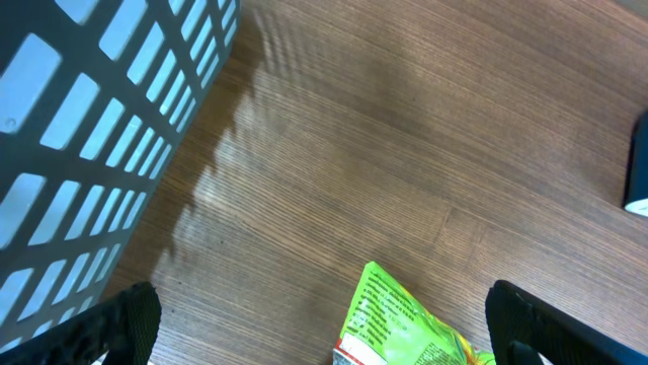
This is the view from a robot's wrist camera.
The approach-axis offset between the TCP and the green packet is 10.4 centimetres.
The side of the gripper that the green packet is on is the right.
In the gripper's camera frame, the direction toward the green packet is down.
